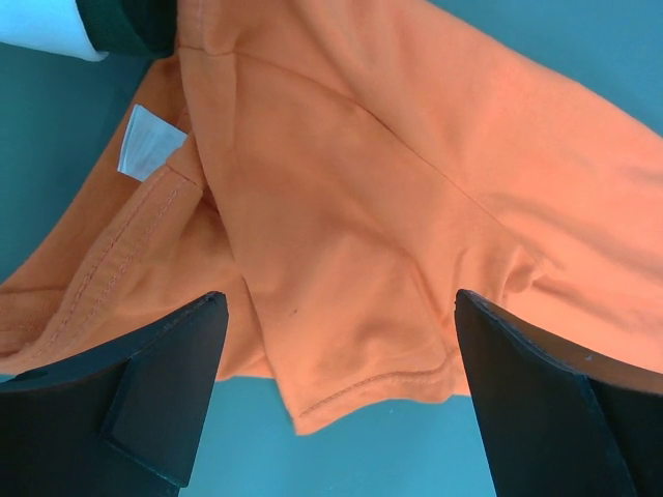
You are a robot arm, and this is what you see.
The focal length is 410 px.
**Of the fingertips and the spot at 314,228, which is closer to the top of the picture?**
the spot at 314,228

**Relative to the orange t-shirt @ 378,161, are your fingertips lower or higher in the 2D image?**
lower

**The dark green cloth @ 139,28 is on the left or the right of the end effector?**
left

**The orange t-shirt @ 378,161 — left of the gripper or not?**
no

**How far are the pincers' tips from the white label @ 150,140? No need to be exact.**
0.09 m

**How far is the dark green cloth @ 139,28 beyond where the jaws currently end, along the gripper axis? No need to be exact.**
0.06 m

